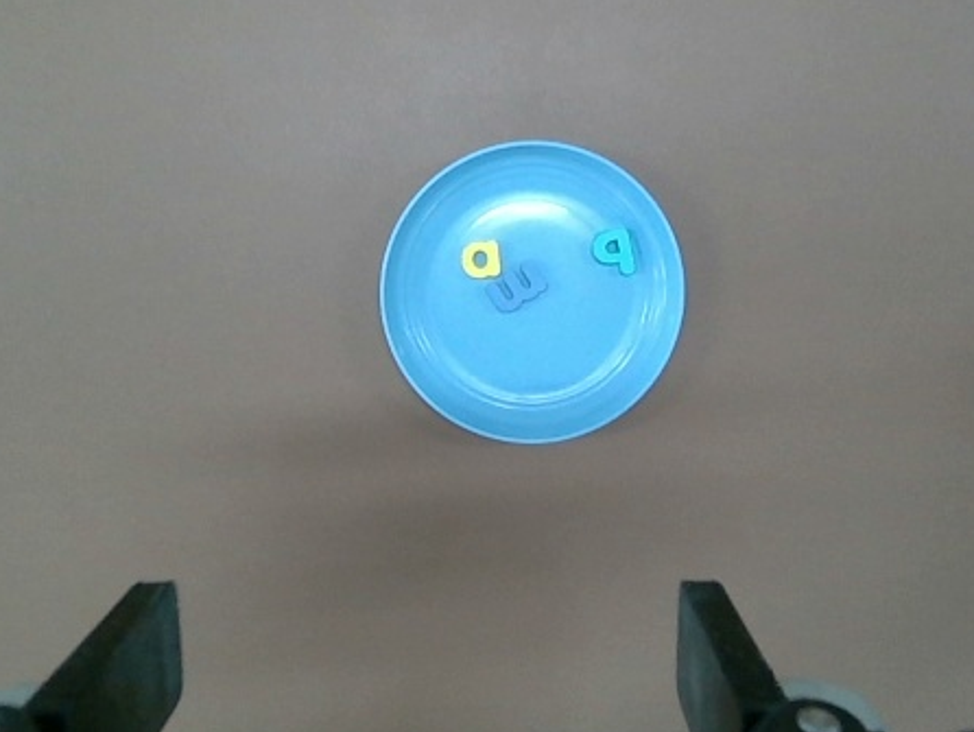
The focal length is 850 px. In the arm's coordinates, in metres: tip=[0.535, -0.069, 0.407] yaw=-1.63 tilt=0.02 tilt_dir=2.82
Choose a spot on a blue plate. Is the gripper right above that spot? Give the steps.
Blue plate: at (533, 381)
Where the gripper would land: (473, 309)
Gap right in the picture ≈ 0.040 m
Gap up in the picture ≈ -0.050 m
Picture right, in the arm's axes = (cos(yaw), sin(yaw)) = (cos(-1.63), sin(-1.63)) = (-0.059, -0.998)
Picture up, in the arm's axes = (-sin(yaw), cos(yaw)) = (0.998, -0.059)
Move = gap right * picture right + gap up * picture up = 0.040 * (-0.059, -0.998) + (-0.050) * (0.998, -0.059) = (-0.052, -0.037) m
Target = tip + move = (0.535, -0.069) + (-0.052, -0.037) = (0.483, -0.106) m
Length of the move = sqrt((-0.052)^2 + (-0.037)^2) = 0.064 m
Lined up (within 0.02 m)? 0.064 >= 0.02, so no
